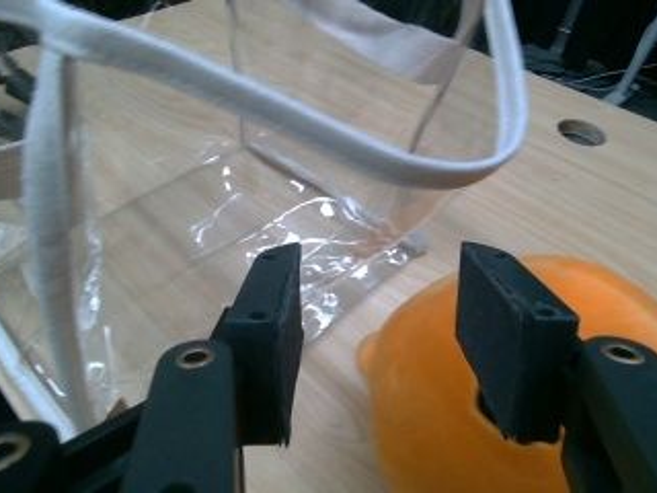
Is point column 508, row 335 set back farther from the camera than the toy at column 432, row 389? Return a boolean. false
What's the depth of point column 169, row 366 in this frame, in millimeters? 67 millimeters
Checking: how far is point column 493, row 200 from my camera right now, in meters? 0.378 meters
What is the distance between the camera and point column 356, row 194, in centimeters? 37.7 centimeters
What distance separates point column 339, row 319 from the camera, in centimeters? 29.4 centimeters
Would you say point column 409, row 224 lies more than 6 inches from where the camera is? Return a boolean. true
